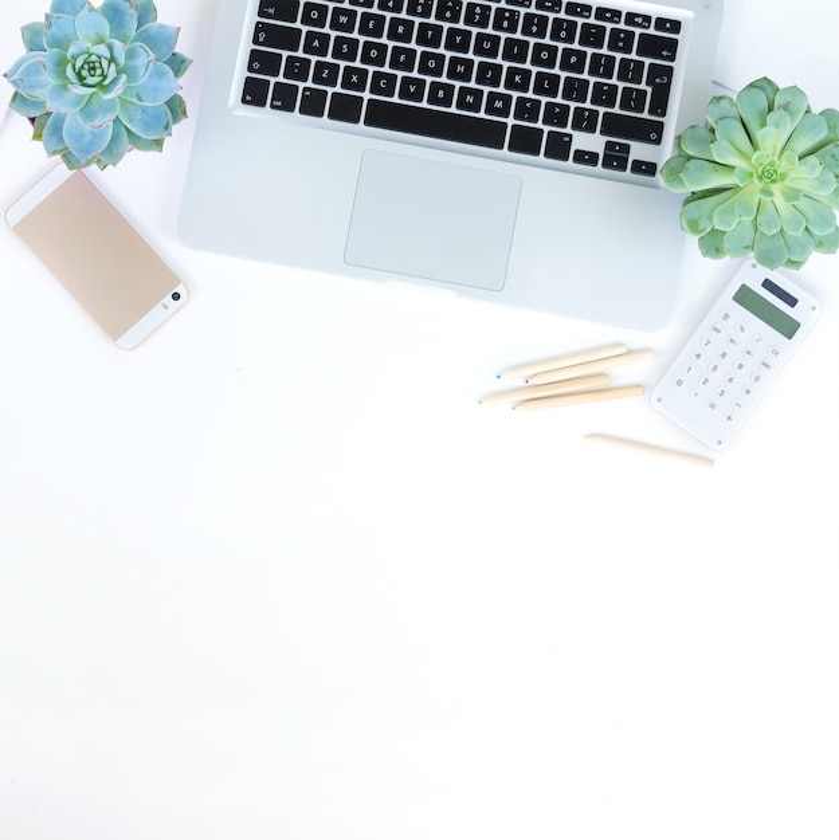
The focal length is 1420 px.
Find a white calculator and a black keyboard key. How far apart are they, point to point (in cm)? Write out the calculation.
White calculator: at (734, 354), depth ≈ 94.3 cm
Black keyboard key: at (435, 124), depth ≈ 91.8 cm
Offset across the image ≈ 24.9 cm
Depth offset = 94.3 - 91.8 = 2.5 cm
Straight-line distance = √(offset across the image² + depth offset²) = √(24.9² + 2.5²) = 25.0 cm
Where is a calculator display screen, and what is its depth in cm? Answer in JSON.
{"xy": [767, 311], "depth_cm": 94.1}
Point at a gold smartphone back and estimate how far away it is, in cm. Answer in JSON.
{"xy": [98, 256], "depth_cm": 94.4}
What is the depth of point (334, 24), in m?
0.911
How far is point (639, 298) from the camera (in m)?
0.925
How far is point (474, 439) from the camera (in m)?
0.952
